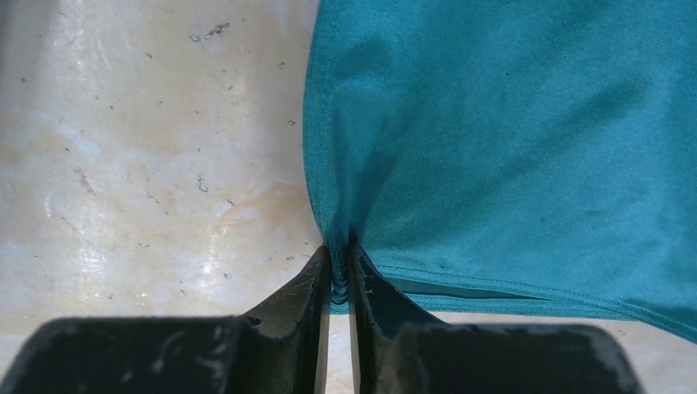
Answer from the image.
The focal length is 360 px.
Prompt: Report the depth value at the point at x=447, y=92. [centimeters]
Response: 11.6 centimeters

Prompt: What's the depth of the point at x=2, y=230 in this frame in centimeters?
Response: 12.9 centimeters

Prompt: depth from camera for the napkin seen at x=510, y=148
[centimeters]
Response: 13.0 centimeters

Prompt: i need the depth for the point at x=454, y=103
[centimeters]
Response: 11.8 centimeters

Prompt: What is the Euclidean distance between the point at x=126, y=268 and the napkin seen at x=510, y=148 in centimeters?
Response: 15.9 centimeters

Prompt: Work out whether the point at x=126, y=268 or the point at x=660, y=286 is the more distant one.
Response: the point at x=660, y=286

